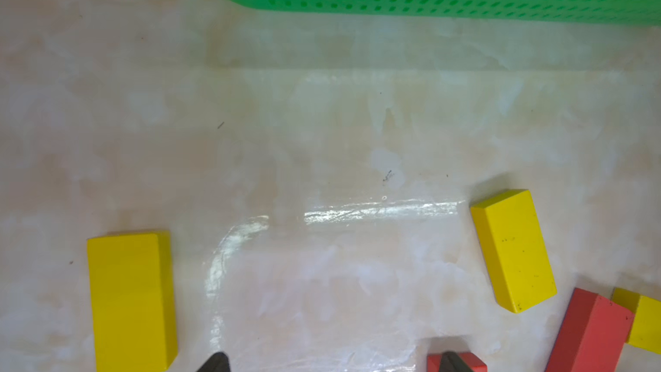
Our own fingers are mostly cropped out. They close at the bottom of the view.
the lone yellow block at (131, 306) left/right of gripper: Left
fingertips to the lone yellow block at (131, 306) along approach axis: 3.6 cm
